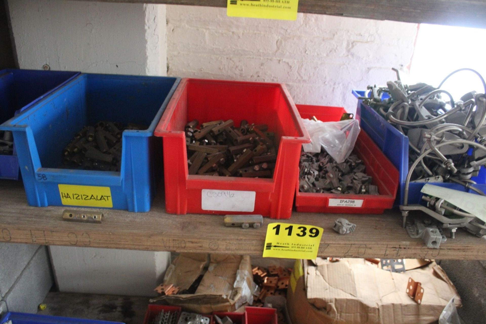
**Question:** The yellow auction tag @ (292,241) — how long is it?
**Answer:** 96 millimetres

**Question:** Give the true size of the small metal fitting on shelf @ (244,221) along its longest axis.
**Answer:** 67 millimetres

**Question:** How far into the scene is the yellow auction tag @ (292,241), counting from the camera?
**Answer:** 808 millimetres

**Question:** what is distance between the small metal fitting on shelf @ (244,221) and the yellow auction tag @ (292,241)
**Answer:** 91 millimetres

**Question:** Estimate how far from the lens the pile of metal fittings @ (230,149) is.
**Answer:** 929 millimetres

